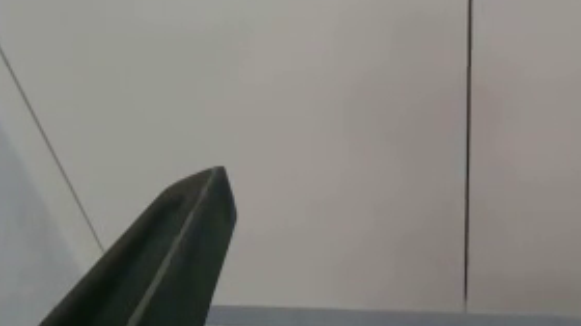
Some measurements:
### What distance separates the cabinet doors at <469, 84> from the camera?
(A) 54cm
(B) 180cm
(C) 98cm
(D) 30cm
A

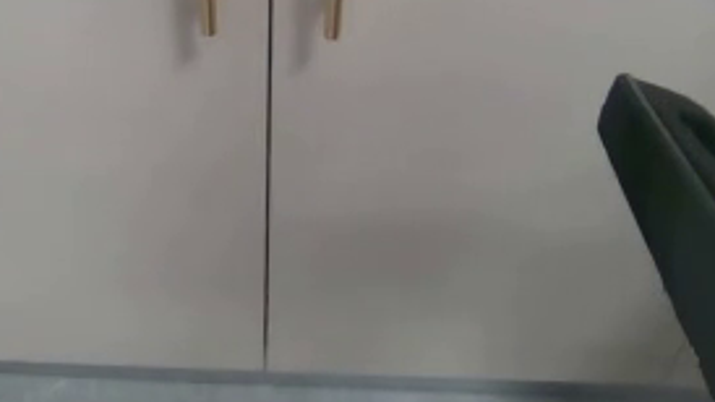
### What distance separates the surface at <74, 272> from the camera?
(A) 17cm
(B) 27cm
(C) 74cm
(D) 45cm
C

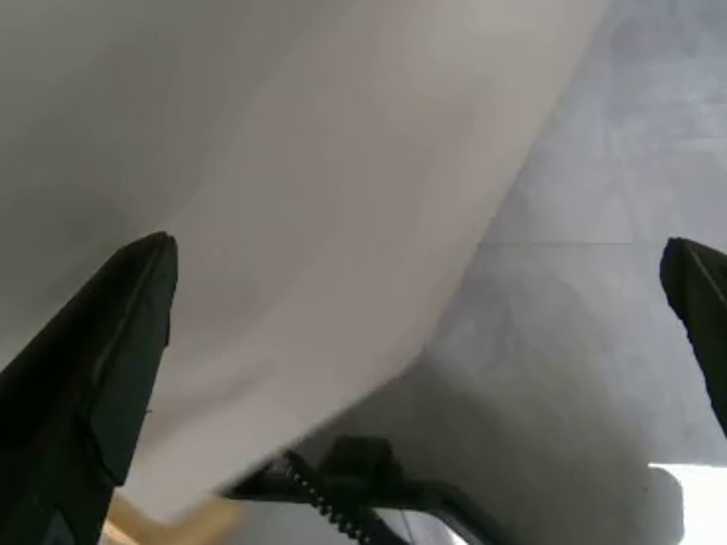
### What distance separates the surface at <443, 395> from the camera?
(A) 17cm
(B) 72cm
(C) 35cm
B

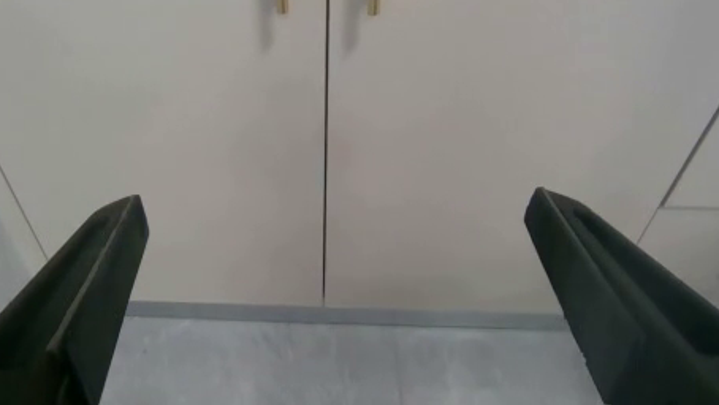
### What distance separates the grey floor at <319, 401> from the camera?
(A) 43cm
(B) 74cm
B

